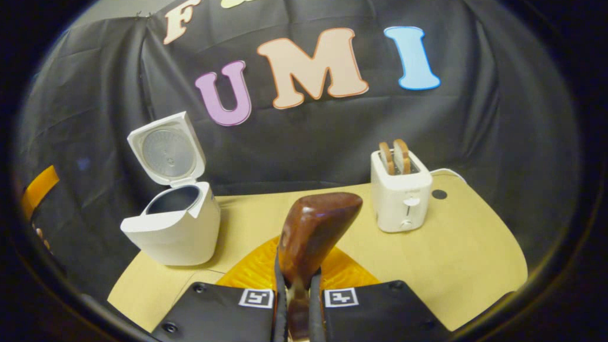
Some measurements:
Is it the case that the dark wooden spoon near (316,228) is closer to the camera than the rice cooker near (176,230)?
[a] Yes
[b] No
[a]
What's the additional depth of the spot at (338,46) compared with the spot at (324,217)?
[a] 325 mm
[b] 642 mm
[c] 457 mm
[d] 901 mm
[c]
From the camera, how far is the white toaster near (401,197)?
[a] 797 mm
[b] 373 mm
[b]
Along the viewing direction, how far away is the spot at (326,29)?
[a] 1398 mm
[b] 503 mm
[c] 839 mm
[b]
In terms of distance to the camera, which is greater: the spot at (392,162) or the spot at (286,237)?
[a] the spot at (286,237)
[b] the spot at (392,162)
[b]
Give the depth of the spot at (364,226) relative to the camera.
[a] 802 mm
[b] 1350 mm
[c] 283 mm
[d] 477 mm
[d]
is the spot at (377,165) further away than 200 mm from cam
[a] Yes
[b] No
[a]
